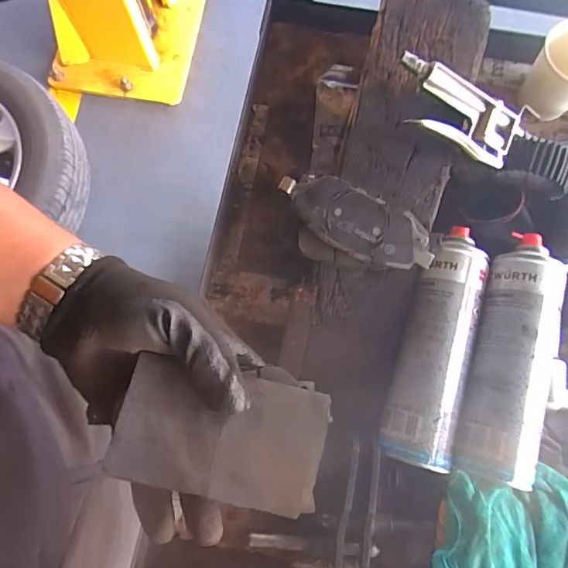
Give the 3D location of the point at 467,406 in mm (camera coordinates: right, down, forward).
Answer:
(156, 104, 410)

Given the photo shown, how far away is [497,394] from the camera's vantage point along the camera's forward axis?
401mm

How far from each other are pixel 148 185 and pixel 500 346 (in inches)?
50.50

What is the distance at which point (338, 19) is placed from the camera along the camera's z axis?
1.710 ft

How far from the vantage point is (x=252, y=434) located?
28.0 cm

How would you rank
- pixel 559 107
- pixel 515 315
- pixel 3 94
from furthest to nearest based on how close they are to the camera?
pixel 3 94 → pixel 559 107 → pixel 515 315

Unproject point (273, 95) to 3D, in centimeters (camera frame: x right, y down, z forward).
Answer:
(-1.1, -20.4, 52.1)

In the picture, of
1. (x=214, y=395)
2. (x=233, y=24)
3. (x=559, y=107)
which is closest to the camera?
(x=214, y=395)

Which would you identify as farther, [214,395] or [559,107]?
[559,107]

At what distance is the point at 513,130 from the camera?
1.457ft

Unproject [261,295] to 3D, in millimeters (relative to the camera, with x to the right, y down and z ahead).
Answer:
(-22, 12, 483)

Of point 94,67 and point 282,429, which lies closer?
point 282,429

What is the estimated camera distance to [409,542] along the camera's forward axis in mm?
426

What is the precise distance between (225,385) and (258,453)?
0.152 feet

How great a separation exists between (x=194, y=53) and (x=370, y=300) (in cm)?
125.9

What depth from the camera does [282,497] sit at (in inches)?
10.63

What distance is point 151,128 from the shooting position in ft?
4.82

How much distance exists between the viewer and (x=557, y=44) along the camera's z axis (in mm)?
482

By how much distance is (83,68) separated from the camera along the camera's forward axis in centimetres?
145.2

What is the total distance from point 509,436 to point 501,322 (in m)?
0.09

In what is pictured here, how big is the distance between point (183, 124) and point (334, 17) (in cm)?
101.3

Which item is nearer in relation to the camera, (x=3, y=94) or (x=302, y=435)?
(x=302, y=435)

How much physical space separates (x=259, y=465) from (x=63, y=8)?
56.45 inches
